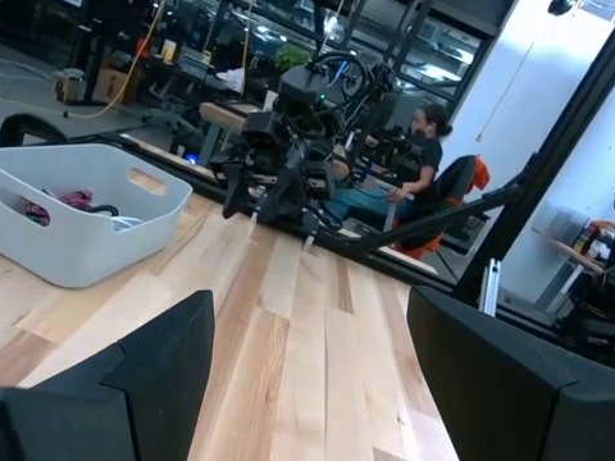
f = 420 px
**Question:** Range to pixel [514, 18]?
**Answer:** roughly 4.173 meters

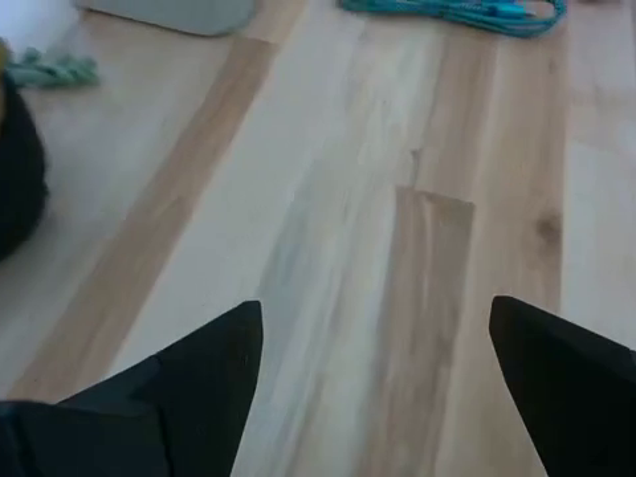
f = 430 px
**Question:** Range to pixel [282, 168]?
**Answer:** roughly 0.220 meters

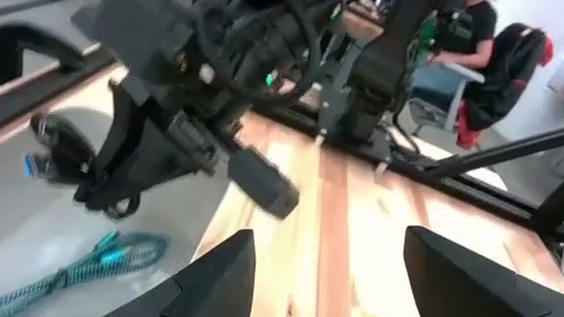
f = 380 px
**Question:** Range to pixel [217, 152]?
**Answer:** roughly 0.227 meters

